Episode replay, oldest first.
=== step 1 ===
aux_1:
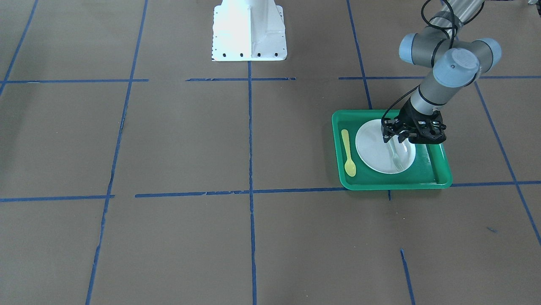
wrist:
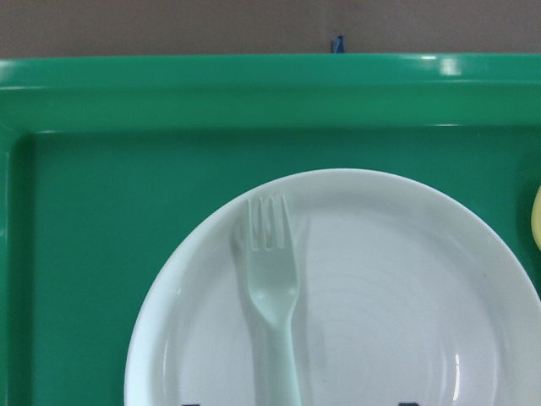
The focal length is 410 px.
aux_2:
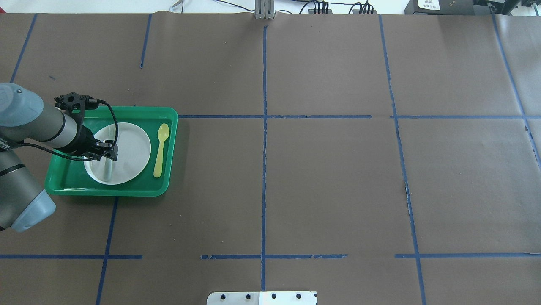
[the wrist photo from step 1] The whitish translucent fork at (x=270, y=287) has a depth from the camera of 172 mm.
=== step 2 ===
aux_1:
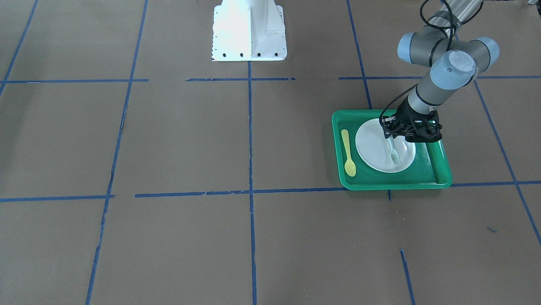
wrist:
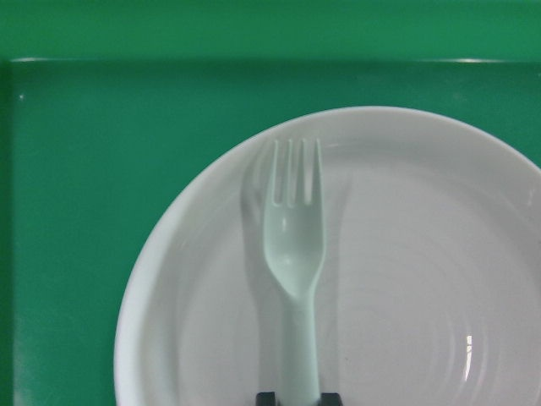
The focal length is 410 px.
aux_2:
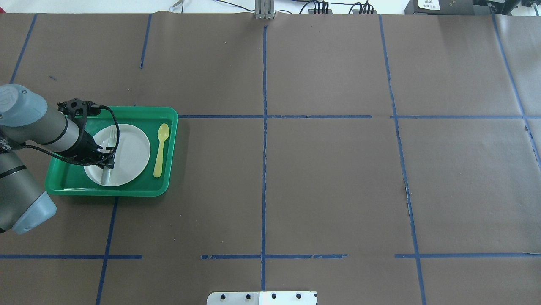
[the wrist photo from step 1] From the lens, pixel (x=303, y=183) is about 171 mm away.
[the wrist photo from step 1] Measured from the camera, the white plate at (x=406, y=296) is 180 mm away.
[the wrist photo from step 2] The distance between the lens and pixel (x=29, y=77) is 165 mm.
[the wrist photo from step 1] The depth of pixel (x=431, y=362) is 178 mm.
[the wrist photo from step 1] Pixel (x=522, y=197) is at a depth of 194 mm.
